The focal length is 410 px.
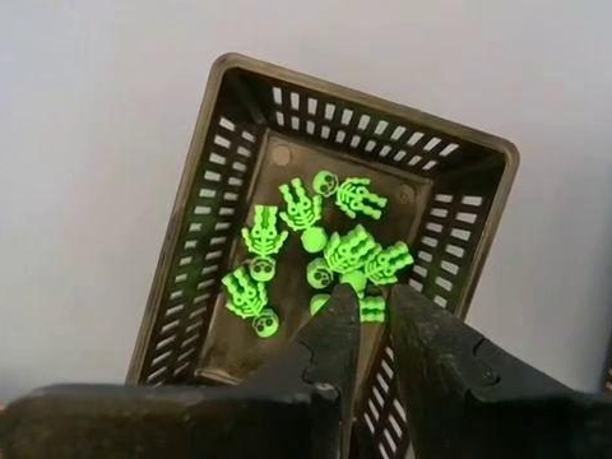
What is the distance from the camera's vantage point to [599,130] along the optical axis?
191mm

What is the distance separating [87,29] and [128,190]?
7.6 cm

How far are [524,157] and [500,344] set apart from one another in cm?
9.3

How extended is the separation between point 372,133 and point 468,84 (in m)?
0.064

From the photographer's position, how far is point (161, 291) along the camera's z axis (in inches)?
5.88

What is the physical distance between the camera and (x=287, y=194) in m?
0.188

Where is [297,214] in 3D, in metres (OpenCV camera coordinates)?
(-0.004, -0.007, 0.187)

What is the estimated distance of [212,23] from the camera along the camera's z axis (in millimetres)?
192

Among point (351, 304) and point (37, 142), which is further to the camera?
point (37, 142)

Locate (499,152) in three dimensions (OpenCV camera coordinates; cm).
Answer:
(6.7, -2.7, 14.1)

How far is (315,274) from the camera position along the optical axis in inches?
7.40

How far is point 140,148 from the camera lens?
19.8cm

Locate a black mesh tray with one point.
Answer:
[231, 191]

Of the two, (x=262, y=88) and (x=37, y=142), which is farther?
(x=37, y=142)

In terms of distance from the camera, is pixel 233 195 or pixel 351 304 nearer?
pixel 351 304

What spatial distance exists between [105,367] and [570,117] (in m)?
0.257

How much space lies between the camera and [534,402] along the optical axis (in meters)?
0.039

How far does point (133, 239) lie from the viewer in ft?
0.661
